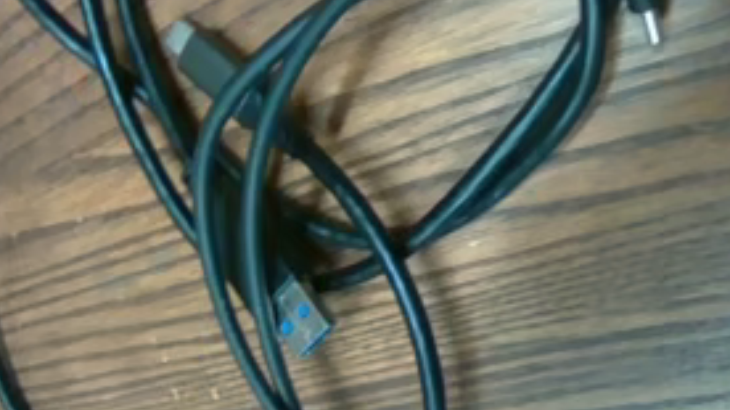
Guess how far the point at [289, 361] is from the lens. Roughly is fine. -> around 21 cm
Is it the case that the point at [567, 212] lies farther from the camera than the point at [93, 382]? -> nope
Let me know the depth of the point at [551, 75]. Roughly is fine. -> around 16 cm
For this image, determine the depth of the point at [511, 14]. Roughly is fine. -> around 17 cm
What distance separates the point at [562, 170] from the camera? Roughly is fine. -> around 17 cm
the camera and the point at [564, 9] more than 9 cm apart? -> yep
